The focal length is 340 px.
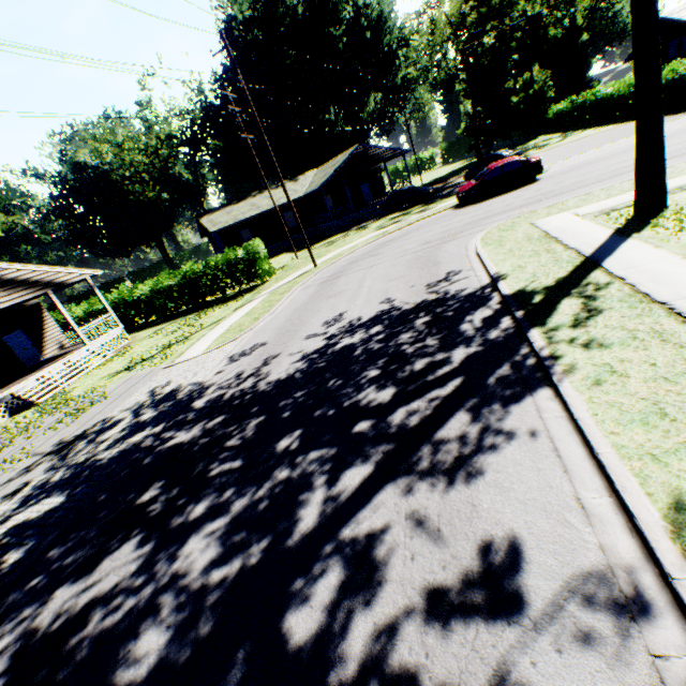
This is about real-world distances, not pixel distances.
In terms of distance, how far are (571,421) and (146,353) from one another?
18.2 meters

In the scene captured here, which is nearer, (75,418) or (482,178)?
(75,418)

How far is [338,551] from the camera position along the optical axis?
410 cm

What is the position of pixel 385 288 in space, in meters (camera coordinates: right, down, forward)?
(1.54, -1.97, 12.51)

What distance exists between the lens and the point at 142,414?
10.1 m

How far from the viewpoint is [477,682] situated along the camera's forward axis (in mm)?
2709

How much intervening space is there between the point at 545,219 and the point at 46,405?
2219cm

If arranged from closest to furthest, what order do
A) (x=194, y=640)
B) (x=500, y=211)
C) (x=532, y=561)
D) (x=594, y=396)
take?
(x=532, y=561) < (x=194, y=640) < (x=594, y=396) < (x=500, y=211)

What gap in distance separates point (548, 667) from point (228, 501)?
450cm

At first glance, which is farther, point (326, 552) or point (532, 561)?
point (326, 552)

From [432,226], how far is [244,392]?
49.9 ft

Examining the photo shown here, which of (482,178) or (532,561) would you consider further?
(482,178)

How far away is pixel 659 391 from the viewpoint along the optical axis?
14.2 feet

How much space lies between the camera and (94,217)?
188ft

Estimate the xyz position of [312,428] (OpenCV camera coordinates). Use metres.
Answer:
(-0.58, 1.62, 6.51)

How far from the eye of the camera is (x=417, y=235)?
61.9 ft

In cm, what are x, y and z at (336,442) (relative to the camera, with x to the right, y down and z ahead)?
(-12, 171, 590)

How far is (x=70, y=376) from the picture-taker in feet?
57.2

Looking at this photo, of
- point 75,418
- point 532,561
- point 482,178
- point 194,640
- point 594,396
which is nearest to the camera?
point 532,561

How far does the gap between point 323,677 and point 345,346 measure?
6825mm

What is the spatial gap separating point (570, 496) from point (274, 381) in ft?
22.2

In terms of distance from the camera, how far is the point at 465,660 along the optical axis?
2844 mm

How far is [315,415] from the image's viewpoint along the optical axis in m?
6.86
